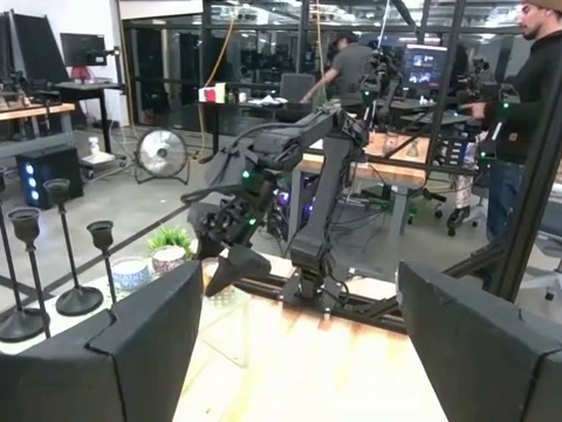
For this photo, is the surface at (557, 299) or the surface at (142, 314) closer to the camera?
The surface at (142, 314)
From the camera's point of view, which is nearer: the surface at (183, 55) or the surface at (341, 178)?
The surface at (341, 178)
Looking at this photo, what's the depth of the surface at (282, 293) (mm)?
926 millimeters
